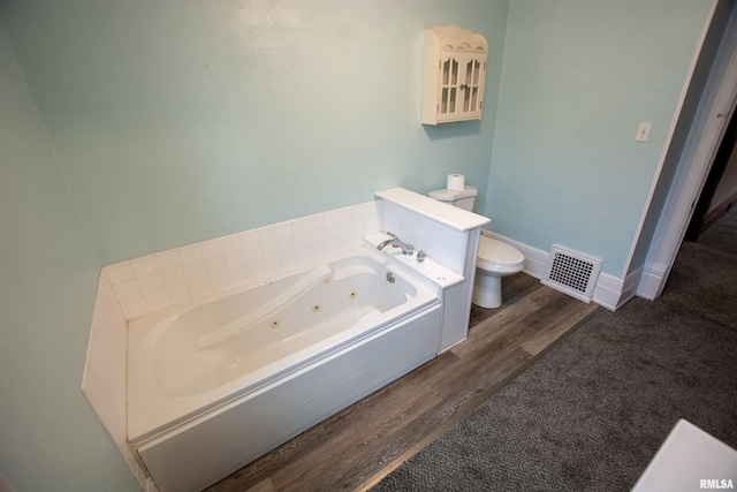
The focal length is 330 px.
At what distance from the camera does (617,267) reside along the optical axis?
2197 mm

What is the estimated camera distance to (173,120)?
57.7 inches

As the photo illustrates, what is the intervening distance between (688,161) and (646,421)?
1.57 meters

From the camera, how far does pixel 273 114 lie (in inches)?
66.5

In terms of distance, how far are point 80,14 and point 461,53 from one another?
186cm

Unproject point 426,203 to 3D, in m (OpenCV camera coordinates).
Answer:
(0.35, -0.26, 2.00)

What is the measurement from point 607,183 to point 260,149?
2.15 m

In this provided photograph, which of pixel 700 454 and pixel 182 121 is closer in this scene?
pixel 700 454

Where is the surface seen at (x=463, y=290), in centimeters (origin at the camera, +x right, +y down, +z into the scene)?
(54, 26, 187)

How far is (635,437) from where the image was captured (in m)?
1.47

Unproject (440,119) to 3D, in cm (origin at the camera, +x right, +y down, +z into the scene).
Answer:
(46, -82, 212)

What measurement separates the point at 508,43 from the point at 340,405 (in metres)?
2.62

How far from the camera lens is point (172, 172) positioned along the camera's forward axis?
1.53m

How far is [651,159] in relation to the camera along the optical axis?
1911 millimetres

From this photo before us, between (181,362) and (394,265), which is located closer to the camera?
(181,362)

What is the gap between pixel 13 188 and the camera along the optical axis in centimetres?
87

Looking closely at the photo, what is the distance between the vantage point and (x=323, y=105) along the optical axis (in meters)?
1.81

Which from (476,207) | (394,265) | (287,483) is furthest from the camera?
(476,207)

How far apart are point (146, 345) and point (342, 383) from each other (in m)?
0.91

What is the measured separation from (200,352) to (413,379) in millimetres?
1140

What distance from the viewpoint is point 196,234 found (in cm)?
169

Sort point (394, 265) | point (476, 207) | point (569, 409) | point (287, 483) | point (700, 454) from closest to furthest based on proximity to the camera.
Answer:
point (700, 454) < point (287, 483) < point (569, 409) < point (394, 265) < point (476, 207)
